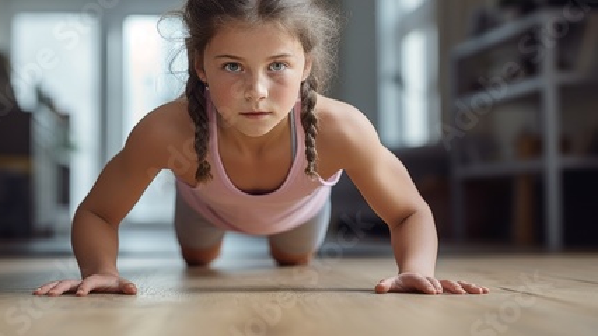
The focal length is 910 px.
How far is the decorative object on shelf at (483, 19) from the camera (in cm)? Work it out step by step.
Endpoints: (470, 35), (500, 20)
Real span: about 18.4 cm
Span in the image = sqrt((500 - 470)^2 + (35 - 20)^2) = 34 px
Depth = focal length * real span / span in the image = 910 * 18.4 / 34 = 492.5 cm
